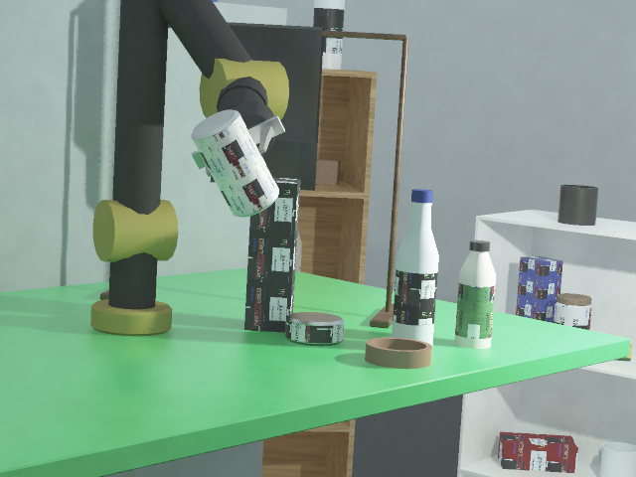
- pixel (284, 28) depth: 2.2 m.
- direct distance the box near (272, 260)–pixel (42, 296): 0.4 m.
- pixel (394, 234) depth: 2.2 m.
